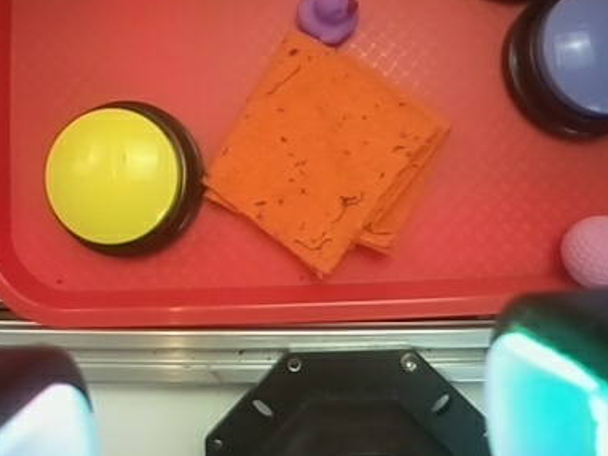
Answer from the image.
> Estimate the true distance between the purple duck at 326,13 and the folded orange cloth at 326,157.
7.8 centimetres.
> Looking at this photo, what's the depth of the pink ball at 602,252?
27.9 centimetres.
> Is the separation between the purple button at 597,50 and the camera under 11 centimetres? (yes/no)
No.
